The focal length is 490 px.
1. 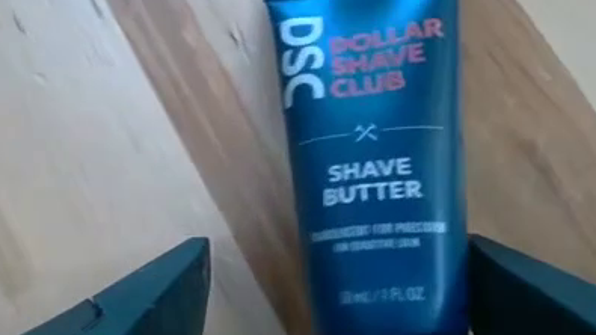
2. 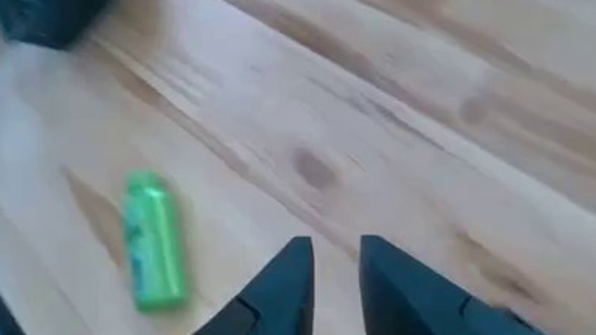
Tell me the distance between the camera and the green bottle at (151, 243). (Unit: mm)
about 326 millimetres
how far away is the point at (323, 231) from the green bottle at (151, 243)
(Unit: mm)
about 118 millimetres
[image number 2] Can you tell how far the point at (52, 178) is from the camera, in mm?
about 426 millimetres
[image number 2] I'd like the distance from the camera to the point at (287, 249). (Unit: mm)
about 94 millimetres
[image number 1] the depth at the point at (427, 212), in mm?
about 89 millimetres
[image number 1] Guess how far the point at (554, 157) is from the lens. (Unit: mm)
about 109 millimetres
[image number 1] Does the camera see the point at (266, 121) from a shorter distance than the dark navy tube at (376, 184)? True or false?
false
